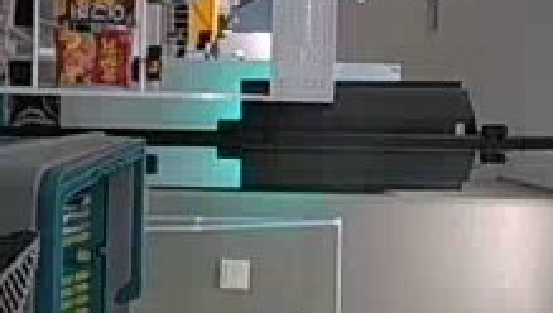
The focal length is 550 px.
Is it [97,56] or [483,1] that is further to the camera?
[483,1]

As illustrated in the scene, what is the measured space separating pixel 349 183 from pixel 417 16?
324.4 cm

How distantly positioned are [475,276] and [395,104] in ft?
3.754

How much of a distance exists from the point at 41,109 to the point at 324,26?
1.350m

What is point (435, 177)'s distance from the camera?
173.2 cm

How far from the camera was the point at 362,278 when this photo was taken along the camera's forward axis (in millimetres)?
2434

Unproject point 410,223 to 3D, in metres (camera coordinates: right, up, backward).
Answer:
(0.575, -0.283, -2.426)

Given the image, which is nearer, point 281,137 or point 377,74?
point 281,137

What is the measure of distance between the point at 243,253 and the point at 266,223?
0.612 feet

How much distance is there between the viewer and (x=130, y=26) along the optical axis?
5.160 feet

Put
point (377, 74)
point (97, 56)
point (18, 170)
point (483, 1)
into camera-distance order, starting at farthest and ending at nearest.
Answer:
point (483, 1)
point (377, 74)
point (97, 56)
point (18, 170)

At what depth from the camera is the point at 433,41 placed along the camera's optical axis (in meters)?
4.239

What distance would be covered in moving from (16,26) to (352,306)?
1.755 meters

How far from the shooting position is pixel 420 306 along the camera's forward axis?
96.78 inches

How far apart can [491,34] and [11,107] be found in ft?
8.917

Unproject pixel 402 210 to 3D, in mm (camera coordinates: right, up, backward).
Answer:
(542, -229, -2420)

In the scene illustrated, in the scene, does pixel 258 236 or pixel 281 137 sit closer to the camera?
pixel 281 137

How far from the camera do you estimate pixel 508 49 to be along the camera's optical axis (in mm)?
3135

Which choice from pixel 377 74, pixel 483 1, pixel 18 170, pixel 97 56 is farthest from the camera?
pixel 483 1

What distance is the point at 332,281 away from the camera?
2.427 m

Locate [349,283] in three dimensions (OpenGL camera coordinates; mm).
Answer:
(312, -543, -2433)

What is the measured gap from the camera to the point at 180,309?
2391 millimetres

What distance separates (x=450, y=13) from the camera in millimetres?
3939
